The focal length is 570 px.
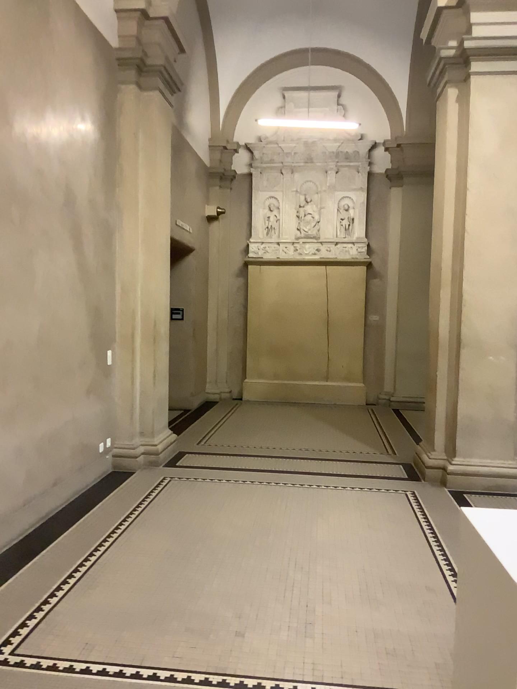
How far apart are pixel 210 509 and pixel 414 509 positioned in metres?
1.69

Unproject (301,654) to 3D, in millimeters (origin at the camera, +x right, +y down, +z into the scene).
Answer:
(211, 1515, 2732)

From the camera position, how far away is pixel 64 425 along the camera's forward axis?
481 centimetres

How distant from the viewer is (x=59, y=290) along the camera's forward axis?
182 inches

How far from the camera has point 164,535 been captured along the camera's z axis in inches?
159

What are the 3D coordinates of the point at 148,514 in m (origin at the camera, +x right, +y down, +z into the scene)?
(-0.85, 1.38, 4.45)

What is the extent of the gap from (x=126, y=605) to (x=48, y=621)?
400 mm

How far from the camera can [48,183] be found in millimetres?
4430

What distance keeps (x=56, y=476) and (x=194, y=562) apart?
5.39ft

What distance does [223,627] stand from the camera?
9.64 feet

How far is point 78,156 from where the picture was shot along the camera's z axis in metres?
4.98

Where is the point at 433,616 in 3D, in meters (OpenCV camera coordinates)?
(0.95, 1.51, 3.09)

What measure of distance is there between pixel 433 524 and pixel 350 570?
109 cm

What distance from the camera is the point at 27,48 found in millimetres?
4023

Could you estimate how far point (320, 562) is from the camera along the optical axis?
3695 millimetres

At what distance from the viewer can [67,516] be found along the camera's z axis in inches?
171
